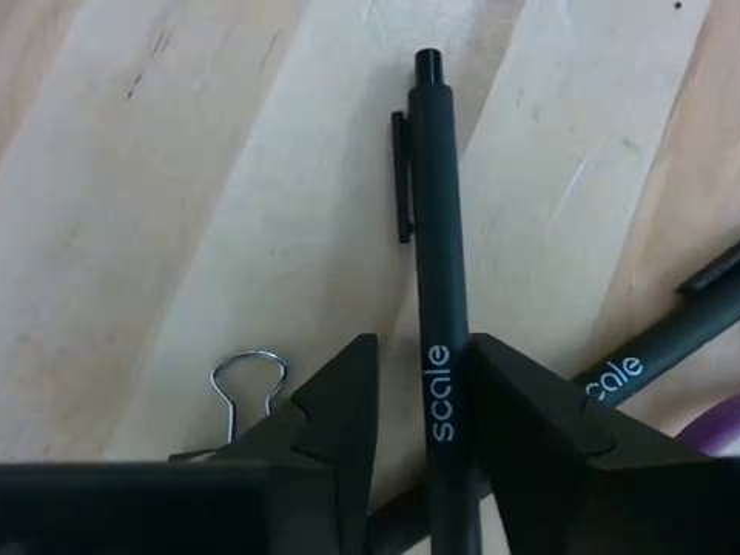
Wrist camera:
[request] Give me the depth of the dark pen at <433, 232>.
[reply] The z-distance from the camera to the dark pen at <433, 232> is 100 mm.
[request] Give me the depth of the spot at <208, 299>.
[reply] The z-distance from the camera to the spot at <208, 299> is 107 mm.
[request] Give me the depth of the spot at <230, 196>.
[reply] The z-distance from the camera to the spot at <230, 196> is 108 mm.
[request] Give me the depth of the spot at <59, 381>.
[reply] The z-distance from the camera to the spot at <59, 381> is 104 mm.
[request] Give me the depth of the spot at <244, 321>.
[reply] The z-distance from the camera to the spot at <244, 321> is 107 mm.
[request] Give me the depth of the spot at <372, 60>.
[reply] The z-distance from the camera to the spot at <372, 60> is 112 mm.
